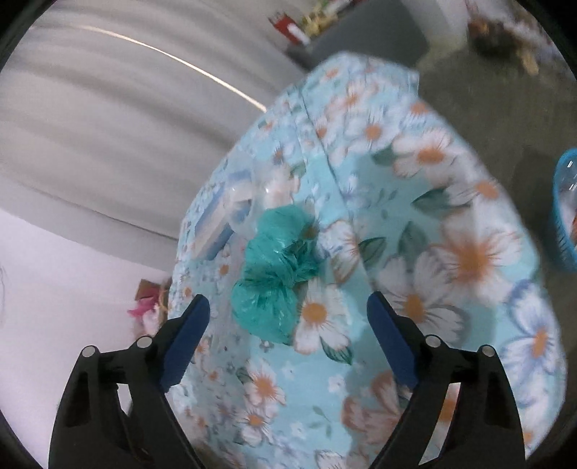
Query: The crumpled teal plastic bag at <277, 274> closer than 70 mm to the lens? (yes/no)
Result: no
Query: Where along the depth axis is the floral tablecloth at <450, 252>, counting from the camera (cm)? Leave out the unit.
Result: 11.4
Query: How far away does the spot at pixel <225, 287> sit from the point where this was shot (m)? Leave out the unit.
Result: 0.292
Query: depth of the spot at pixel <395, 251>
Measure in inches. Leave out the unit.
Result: 5.7
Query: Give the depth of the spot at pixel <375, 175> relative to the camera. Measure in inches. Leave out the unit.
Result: 6.9
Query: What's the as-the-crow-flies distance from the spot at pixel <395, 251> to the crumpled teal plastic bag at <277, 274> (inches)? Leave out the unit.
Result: 3.4
